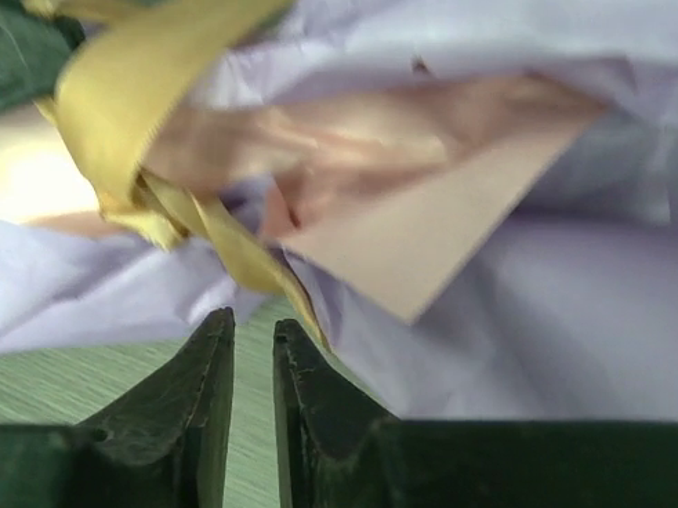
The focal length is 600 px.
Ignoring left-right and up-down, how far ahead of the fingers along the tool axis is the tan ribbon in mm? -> 31 mm.
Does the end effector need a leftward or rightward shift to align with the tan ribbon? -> Left.
